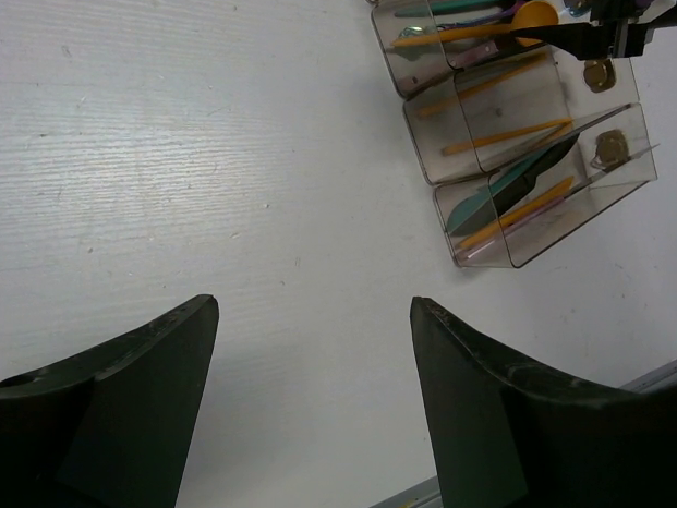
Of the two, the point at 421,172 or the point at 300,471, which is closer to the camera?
the point at 300,471

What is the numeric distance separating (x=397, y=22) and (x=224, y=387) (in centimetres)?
29.7

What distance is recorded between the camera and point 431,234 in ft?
1.223

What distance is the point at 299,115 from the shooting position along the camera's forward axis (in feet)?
1.032

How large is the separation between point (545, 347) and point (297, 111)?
34.2cm

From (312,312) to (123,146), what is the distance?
166mm

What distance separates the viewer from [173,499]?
4.39 inches

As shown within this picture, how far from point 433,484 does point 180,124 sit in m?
0.349

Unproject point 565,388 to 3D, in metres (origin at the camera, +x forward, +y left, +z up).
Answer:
(0.071, -0.038, -0.022)

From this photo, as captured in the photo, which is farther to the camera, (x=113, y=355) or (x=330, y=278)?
(x=330, y=278)

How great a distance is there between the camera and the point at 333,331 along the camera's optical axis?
1.061 feet

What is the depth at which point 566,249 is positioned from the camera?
0.465 metres

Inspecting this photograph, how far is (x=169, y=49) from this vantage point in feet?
0.890

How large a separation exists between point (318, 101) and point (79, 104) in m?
0.160

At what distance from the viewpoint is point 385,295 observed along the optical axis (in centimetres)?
34.7

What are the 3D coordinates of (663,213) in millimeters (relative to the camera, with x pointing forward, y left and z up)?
(566, -426, 53)

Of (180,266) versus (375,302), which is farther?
(375,302)

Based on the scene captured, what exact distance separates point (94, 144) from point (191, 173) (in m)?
0.058

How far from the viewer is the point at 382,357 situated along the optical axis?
1.130 feet

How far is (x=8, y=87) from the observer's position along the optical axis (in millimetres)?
229

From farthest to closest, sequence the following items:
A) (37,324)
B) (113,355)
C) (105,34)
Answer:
(105,34), (37,324), (113,355)

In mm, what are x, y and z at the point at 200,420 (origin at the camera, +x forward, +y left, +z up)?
(274, 90, -108)

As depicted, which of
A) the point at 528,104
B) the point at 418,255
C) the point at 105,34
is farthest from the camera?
the point at 528,104
